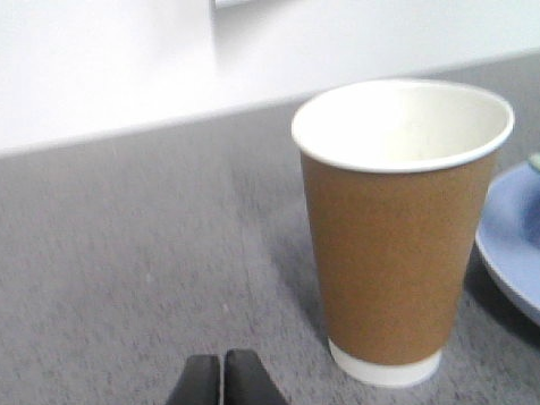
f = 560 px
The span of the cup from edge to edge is 0.072 m.
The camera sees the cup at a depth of 0.222 m.
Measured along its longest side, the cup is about 0.146 m.
